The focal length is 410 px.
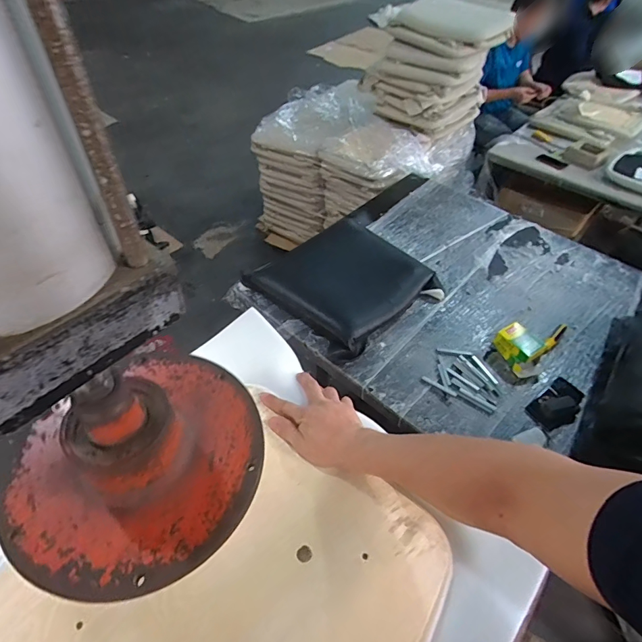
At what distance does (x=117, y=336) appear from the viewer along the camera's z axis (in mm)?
141

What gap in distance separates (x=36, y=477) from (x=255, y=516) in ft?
1.17

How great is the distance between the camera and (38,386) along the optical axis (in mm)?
126

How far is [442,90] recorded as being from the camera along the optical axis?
72.13 inches

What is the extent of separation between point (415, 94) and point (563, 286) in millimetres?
1119

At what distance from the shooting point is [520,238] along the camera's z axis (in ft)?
5.09

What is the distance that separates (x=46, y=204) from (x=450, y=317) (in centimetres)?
126.9

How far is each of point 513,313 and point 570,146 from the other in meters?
1.44

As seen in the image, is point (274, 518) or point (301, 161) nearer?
point (274, 518)

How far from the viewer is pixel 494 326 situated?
1.27 metres

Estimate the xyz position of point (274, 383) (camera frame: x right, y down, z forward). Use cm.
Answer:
(-7.7, 10.5, 69.1)

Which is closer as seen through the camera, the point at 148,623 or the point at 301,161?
the point at 148,623

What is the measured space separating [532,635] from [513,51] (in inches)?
104.00

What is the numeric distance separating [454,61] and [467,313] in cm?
114.6

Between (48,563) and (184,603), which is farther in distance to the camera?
(184,603)

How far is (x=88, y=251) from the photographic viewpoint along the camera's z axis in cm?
13.2

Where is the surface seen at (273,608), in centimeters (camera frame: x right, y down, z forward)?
(-5.4, 32.5, 46.7)

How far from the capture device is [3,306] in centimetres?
11.7

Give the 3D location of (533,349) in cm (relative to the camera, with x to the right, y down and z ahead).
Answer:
(58.1, 7.7, 113.0)

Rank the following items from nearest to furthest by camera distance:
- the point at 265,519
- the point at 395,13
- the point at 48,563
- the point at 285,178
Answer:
the point at 48,563 < the point at 265,519 < the point at 395,13 < the point at 285,178

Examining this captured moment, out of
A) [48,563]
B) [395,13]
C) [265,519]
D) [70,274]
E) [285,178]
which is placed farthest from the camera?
[285,178]

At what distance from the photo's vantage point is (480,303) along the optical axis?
4.384 ft

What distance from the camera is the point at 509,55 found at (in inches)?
90.45
